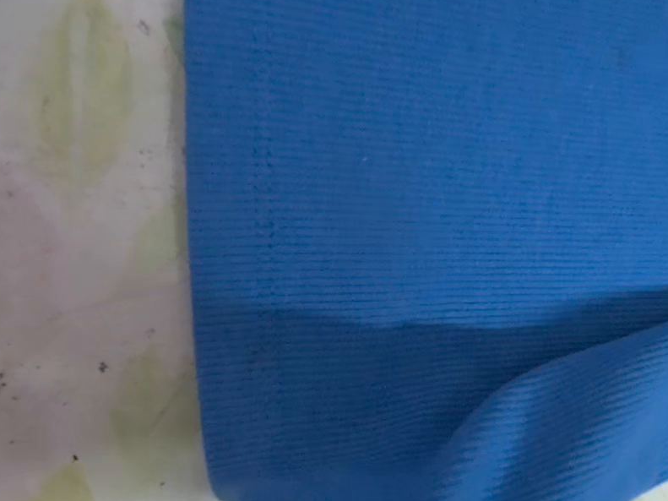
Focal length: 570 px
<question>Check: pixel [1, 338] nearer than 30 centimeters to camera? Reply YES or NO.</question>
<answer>YES</answer>
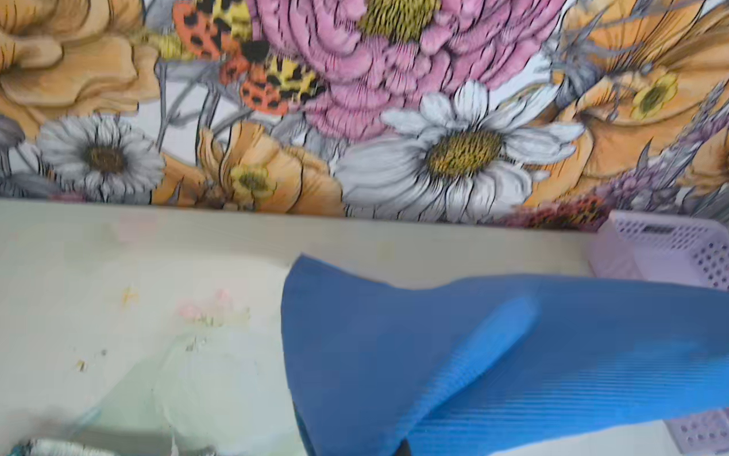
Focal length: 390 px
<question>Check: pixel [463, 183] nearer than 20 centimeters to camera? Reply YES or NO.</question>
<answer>NO</answer>
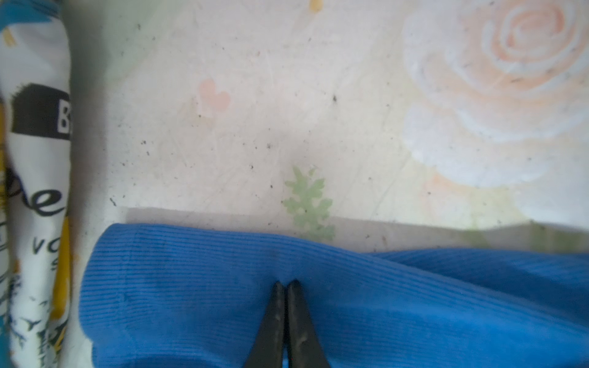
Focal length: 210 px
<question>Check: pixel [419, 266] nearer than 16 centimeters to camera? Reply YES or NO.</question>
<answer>YES</answer>
